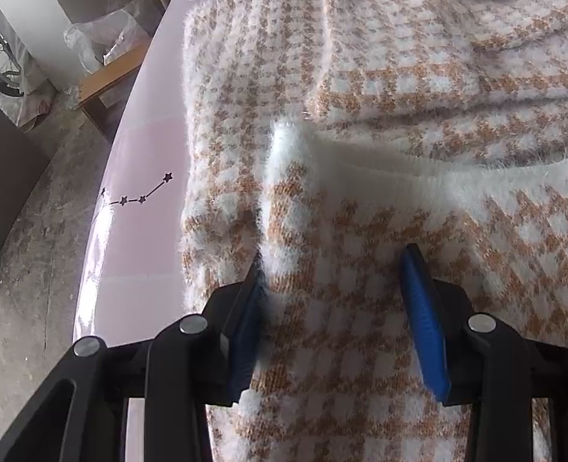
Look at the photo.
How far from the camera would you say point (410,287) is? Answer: About 9.9 cm
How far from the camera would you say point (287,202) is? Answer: About 11.0 cm
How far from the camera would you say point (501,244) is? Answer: About 10.4 cm
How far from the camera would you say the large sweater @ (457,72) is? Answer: About 12.0 cm
